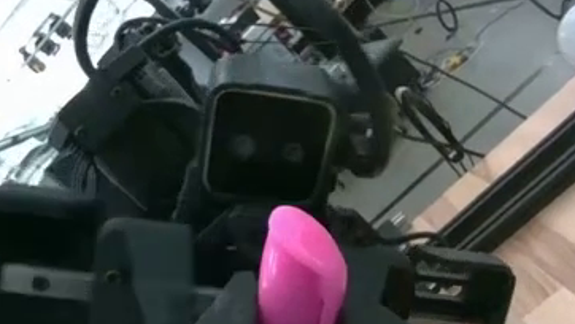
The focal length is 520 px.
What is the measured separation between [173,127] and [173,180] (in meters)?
0.025

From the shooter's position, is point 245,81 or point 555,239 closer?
point 245,81

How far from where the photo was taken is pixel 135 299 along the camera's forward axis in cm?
14.4

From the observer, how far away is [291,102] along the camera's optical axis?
0.182 meters

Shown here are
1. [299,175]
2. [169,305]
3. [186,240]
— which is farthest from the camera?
[299,175]

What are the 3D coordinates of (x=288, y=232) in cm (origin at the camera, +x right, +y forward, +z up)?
(0.0, 8.4, -1.2)

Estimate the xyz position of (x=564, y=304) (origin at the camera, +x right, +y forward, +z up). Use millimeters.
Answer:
(223, 429, -116)

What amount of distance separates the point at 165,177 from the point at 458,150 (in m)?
1.298

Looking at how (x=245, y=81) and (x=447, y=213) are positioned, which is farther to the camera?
(x=447, y=213)

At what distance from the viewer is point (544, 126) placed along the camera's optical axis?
25.41 inches

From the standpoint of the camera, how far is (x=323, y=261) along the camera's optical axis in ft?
0.261

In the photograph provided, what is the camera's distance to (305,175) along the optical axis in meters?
0.193

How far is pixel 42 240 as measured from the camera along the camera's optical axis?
0.553ft

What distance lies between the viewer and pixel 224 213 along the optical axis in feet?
0.618

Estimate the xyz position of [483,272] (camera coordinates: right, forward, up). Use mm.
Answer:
(67, 182, -38)

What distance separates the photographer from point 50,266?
0.170 metres

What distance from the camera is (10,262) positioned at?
16.7cm

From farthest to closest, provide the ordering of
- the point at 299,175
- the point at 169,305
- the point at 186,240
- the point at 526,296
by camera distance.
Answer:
the point at 526,296
the point at 299,175
the point at 186,240
the point at 169,305

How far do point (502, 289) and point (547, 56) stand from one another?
10.001 ft

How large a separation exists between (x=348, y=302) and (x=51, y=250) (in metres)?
0.124

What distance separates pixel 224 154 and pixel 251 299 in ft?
0.335

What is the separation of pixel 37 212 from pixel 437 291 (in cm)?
14.1
